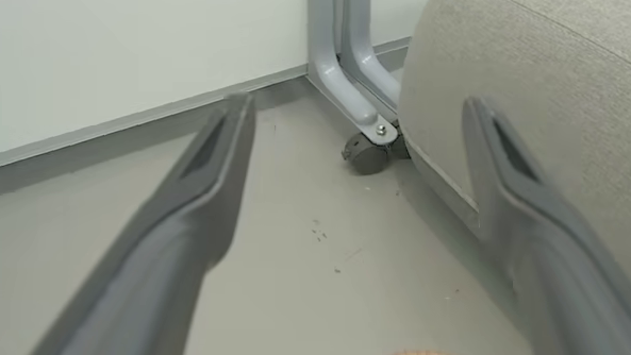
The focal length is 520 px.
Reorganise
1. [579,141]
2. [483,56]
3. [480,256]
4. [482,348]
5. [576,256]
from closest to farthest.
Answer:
[576,256]
[579,141]
[483,56]
[482,348]
[480,256]

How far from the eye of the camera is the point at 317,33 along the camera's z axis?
767mm

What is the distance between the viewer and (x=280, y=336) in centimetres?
58.5

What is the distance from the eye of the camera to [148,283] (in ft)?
0.24

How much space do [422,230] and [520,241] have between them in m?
0.61

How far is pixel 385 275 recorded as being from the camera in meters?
0.64

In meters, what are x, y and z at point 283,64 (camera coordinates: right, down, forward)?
(-0.048, -0.174, 0.791)

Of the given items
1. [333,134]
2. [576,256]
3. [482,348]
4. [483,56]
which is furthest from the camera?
[333,134]

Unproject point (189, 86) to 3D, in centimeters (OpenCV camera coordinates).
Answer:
(-17.4, -12.8, 73.2)

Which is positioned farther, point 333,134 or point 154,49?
point 333,134

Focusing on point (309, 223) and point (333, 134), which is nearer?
point (309, 223)

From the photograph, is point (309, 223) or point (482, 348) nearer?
point (482, 348)

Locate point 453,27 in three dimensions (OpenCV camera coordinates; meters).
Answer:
(0.142, -0.152, 0.509)

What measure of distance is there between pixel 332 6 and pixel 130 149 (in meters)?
0.36

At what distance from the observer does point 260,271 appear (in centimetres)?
63.8

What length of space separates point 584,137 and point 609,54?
69 millimetres

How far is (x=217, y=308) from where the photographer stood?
0.60 meters

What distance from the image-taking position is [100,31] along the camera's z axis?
619 millimetres

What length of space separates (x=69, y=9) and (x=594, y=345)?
64.1 centimetres

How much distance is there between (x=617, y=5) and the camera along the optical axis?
409mm

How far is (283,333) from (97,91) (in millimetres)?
373

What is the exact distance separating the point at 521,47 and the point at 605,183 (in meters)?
0.14

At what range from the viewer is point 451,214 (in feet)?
2.30
